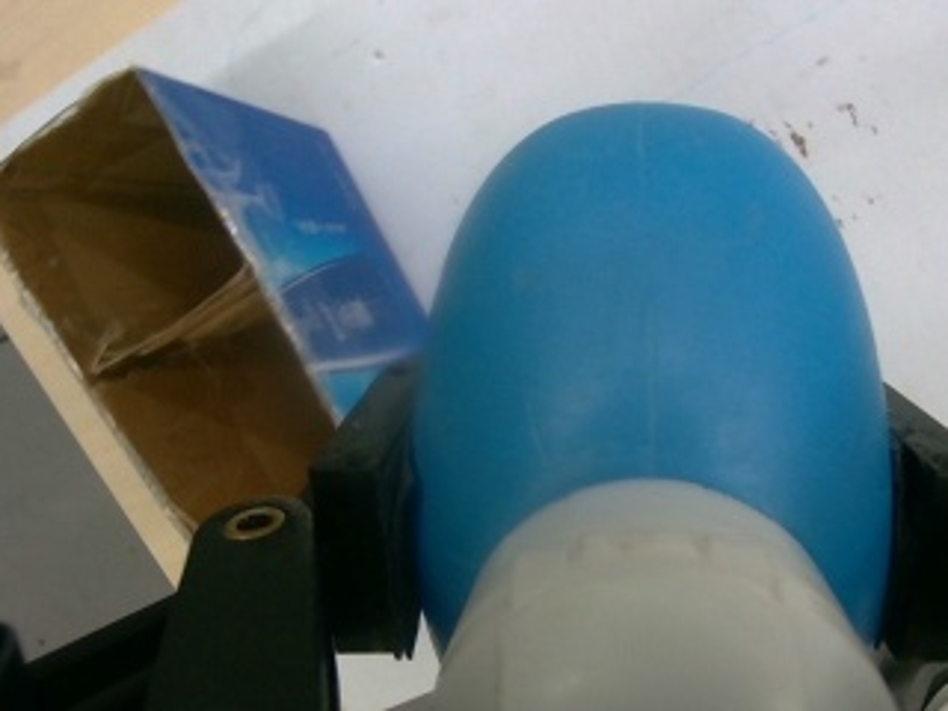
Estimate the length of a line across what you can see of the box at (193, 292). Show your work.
Actual size ≈ 18.3 cm
Endpoints: (79, 372), (351, 182)
Apparent size = √((351 - 79)² + (372 - 182)²) = 332 px
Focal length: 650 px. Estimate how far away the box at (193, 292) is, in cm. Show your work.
Distance from the camera = focal length × actual size / apparent size = 650 × 18.3 / 332 = 35.8 cm
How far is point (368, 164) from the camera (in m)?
0.418
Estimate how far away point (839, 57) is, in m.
0.379
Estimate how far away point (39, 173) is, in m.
0.297
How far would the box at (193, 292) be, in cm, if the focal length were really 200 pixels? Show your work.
Distance from the camera = focal length × actual size / apparent size = 200 × 18.3 / 332 = 11.0 cm
